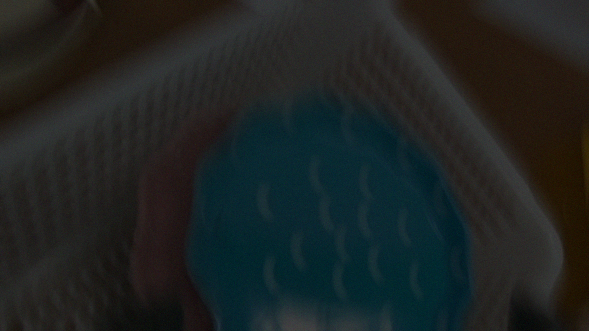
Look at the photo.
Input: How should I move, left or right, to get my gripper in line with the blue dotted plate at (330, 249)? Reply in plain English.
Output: From the hand's current position, the blue dotted plate at (330, 249) is to the left.
